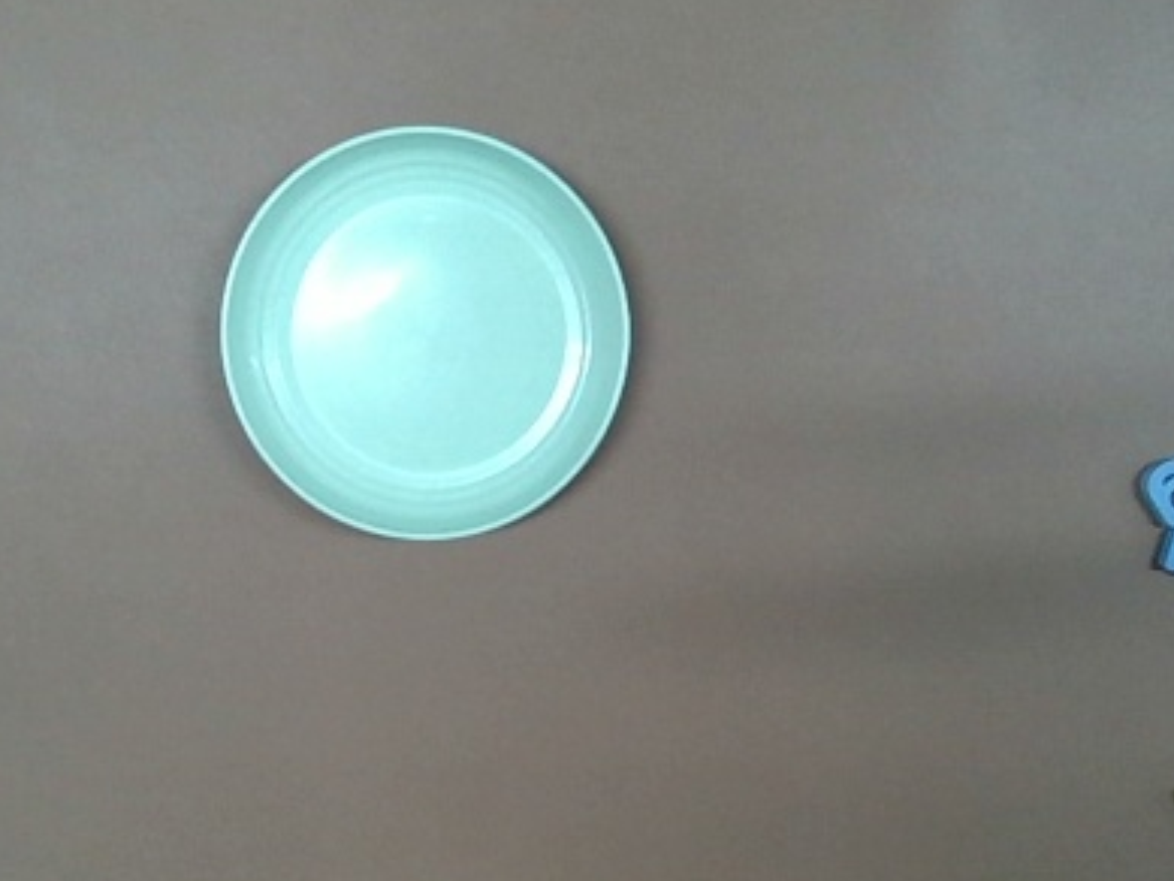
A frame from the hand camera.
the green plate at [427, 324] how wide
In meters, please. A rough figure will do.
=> I'd put it at 0.20 m.
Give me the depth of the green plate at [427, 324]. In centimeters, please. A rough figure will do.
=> The depth is 59 cm.
